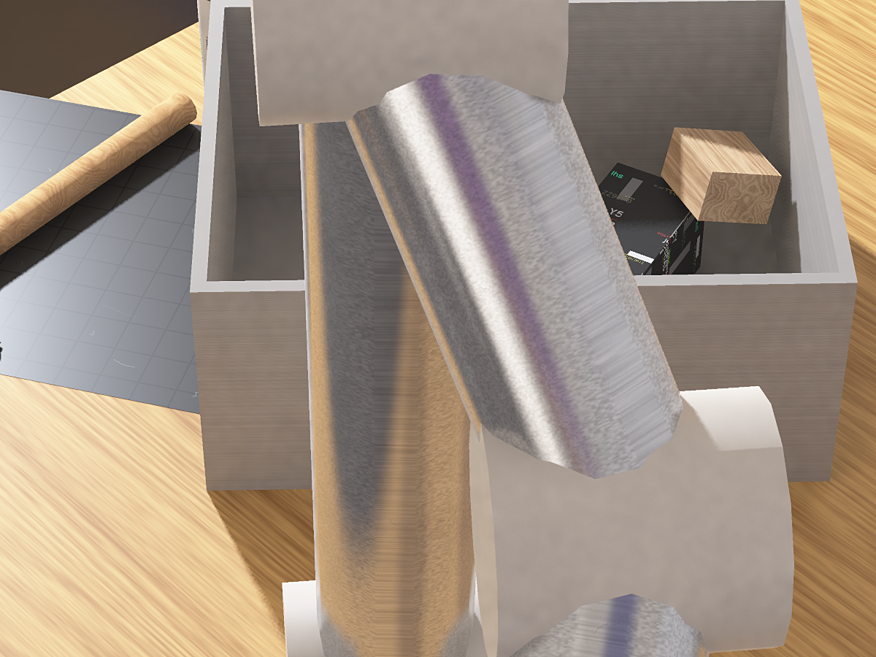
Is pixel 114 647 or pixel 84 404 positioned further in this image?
pixel 84 404

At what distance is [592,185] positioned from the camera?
3.284 ft

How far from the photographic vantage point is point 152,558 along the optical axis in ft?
5.469

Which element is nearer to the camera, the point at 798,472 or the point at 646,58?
the point at 798,472

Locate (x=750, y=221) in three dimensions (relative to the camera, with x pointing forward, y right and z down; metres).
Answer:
(1.791, 0.210, -0.072)

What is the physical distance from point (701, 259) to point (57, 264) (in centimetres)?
45.2

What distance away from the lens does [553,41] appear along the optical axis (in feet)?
3.140

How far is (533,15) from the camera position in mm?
951

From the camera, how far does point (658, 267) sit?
1.781 m

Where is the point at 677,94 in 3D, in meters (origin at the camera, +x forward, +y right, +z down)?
(1.868, 0.167, -0.164)

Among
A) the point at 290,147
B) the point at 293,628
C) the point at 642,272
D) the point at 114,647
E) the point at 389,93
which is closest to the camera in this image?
the point at 389,93

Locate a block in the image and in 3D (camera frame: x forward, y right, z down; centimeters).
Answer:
(720, 176), at (176.4, 18.7, -10.1)

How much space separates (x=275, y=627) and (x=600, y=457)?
2.168ft

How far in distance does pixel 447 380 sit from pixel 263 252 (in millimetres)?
751

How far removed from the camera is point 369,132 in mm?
983

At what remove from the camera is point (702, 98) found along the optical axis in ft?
6.139

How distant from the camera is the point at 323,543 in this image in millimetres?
1270

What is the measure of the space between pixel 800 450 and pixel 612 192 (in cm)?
23.8
